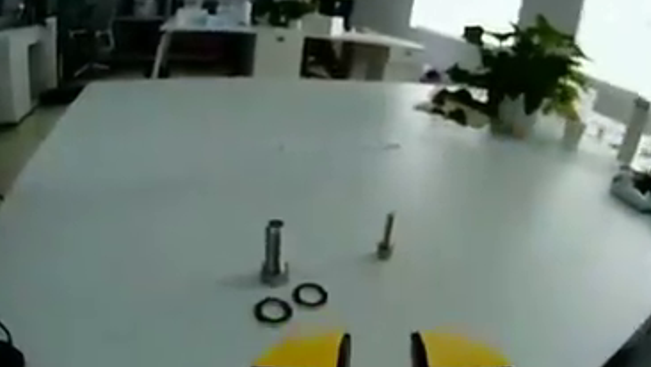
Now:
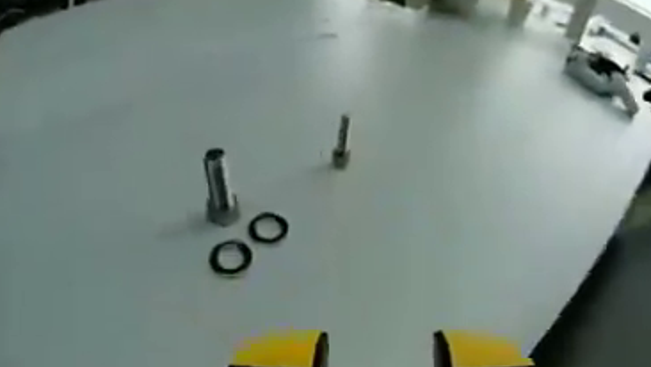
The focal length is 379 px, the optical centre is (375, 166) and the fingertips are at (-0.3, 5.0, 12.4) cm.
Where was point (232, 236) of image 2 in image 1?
[278, 295]
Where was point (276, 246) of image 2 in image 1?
[315, 310]
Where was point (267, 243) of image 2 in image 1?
[308, 306]
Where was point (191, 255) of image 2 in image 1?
[237, 304]
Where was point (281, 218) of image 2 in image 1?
[323, 289]
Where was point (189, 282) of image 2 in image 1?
[231, 326]
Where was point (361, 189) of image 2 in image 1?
[404, 279]
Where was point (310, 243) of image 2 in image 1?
[346, 312]
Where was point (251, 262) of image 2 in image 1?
[291, 318]
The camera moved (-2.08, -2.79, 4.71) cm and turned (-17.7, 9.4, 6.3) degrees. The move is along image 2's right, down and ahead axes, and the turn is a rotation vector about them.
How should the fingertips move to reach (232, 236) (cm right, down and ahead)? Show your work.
Same point in image 1: (278, 295)
Lens distortion: too large to triangulate
Depth by eye ≈ 30.0 cm
Right of the camera ≈ -12.1 cm
Down from the camera ≈ 5.9 cm
From the fingertips = (right, down, depth) - fingertips = (-12.1, 5.9, 30.0) - (-0.3, 5.0, 12.4) = (-11.8, 0.9, 17.6) cm
Would the fingertips close on that exact spot? no
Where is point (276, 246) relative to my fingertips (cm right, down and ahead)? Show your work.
Same point in image 1: (315, 310)
Lens distortion: too large to triangulate
Depth by eye ≈ 30.2 cm
Right of the camera ≈ -8.2 cm
Down from the camera ≈ 6.7 cm
From the fingertips = (right, down, depth) - fingertips = (-8.2, 6.7, 30.2) - (-0.3, 5.0, 12.4) = (-7.9, 1.7, 17.8) cm
Would the fingertips close on that exact spot? no
